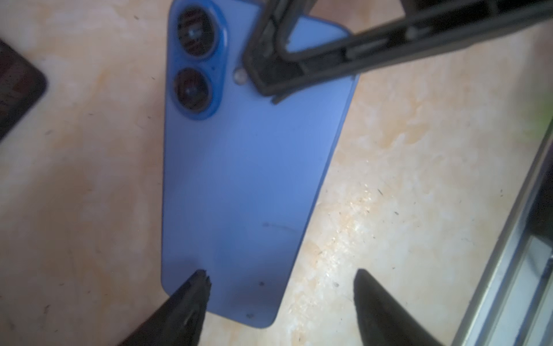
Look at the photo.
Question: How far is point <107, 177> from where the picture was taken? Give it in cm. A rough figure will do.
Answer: About 15 cm

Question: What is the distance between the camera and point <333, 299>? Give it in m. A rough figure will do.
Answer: About 0.16 m

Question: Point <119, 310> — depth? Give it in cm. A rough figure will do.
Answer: About 15 cm

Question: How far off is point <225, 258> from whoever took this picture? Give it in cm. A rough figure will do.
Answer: About 10 cm

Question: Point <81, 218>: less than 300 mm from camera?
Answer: Yes

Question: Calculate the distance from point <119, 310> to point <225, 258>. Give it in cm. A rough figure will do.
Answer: About 12 cm

